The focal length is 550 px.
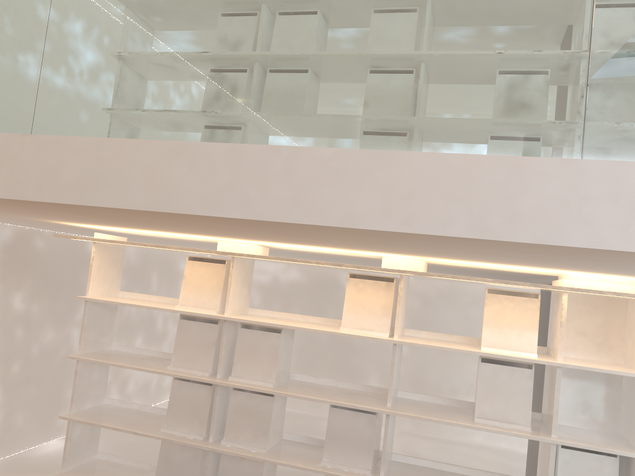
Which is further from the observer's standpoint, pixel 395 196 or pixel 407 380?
pixel 407 380

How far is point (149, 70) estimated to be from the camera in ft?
6.11

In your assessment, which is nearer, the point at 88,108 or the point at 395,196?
the point at 395,196

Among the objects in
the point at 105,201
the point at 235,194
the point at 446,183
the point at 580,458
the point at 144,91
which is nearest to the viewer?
the point at 446,183

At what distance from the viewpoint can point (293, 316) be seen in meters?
3.12

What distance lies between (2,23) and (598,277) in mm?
2649

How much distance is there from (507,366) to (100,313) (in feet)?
7.50

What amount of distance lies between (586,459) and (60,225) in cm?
317

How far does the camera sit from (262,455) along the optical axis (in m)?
2.74

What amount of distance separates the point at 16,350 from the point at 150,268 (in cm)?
190

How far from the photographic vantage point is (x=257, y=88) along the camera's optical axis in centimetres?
175

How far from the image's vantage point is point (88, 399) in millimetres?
3221

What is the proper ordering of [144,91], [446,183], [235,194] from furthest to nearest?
[144,91]
[235,194]
[446,183]

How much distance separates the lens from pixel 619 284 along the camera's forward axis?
243cm

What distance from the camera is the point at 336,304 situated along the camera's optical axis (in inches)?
274

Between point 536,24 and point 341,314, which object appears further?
point 341,314

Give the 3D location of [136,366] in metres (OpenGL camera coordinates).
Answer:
(-0.97, -0.69, -2.95)

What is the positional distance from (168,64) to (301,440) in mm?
2115

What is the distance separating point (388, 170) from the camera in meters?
1.50

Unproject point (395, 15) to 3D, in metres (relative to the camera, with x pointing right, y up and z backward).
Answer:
(0.23, 0.67, -1.66)

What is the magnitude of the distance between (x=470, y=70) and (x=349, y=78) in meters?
0.36

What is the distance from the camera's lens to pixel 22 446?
4504 mm

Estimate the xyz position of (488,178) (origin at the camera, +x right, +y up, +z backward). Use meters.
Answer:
(0.44, 0.16, -1.43)
